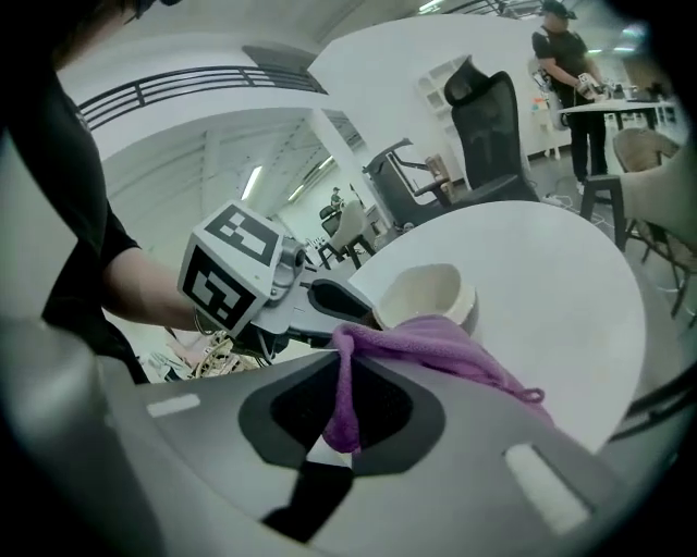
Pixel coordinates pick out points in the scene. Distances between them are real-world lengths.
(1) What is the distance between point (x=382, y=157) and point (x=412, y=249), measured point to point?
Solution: 192.4 centimetres
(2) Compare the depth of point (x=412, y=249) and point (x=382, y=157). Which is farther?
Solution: Point (x=382, y=157)
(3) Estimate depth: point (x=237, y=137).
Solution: 181.6 centimetres
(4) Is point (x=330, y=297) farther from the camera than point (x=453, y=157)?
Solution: No
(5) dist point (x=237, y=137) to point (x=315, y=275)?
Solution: 310.3 centimetres
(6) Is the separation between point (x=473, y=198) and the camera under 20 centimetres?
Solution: No
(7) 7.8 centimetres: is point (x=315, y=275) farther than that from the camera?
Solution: Yes
